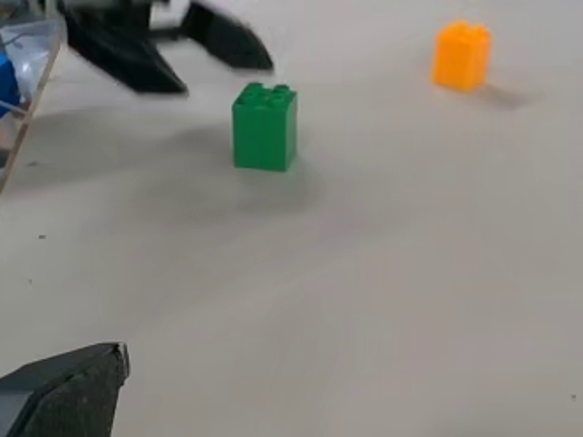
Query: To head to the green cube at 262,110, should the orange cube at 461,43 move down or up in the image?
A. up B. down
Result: B
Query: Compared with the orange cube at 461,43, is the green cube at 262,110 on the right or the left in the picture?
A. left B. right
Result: A
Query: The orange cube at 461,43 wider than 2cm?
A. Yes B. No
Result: A
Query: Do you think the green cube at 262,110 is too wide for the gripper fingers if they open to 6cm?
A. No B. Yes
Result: A
